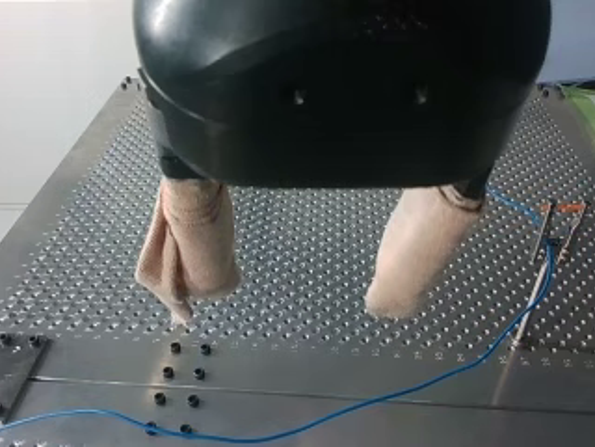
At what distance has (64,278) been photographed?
0.63m

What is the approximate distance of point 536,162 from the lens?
0.84 metres

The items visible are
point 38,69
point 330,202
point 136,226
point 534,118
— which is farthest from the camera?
point 38,69

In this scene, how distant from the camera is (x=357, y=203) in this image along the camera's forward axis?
0.76 meters

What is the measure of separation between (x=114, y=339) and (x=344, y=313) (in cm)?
23.8

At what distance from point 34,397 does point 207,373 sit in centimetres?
15.7

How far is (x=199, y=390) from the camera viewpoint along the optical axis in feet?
1.68

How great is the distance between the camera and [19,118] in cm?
166.0

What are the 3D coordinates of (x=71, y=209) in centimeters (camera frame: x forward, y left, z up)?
(74.5, 30.1, 1.9)

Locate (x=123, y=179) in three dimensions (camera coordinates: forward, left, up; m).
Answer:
(0.803, 0.249, 0.062)

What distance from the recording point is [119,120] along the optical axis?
0.95 metres

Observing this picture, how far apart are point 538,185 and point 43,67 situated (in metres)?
1.33

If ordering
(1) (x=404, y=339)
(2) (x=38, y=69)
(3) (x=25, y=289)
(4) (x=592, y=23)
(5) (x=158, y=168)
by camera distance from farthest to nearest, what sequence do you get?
(2) (x=38, y=69) > (4) (x=592, y=23) > (5) (x=158, y=168) > (3) (x=25, y=289) > (1) (x=404, y=339)

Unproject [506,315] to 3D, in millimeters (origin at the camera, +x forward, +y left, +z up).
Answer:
(593, -217, -96)

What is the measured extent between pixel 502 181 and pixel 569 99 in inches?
12.99

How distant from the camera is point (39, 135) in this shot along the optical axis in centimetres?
168.7

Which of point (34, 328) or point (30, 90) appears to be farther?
point (30, 90)

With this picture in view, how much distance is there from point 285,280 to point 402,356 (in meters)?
0.16

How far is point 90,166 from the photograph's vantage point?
833 millimetres

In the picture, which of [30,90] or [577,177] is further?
[30,90]

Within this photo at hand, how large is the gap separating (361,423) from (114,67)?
4.345 ft

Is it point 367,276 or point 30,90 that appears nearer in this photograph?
point 367,276

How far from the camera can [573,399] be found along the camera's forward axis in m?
0.51
